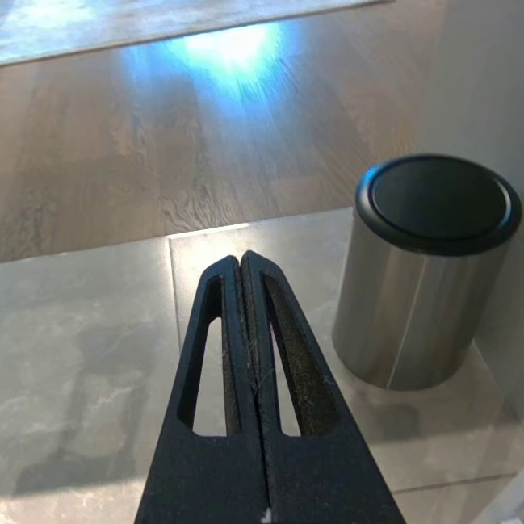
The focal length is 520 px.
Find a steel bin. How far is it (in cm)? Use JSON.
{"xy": [427, 266], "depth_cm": 61.8}
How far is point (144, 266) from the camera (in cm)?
103.1
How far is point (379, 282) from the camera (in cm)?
68.2
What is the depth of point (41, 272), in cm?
105.5
